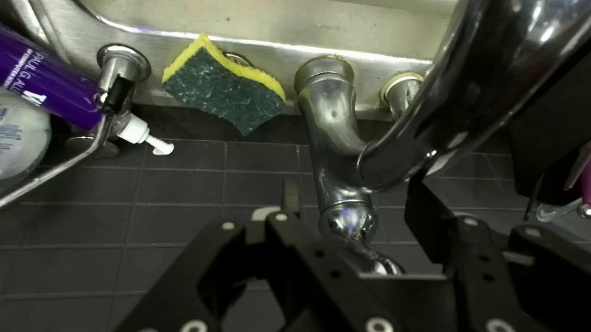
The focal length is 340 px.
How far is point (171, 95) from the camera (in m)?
0.33
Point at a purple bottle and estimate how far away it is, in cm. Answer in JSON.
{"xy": [38, 76], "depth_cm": 28.3}
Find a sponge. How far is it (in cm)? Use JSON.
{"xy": [228, 89], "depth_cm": 32.6}
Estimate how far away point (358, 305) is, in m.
0.07
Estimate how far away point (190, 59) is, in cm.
29.6
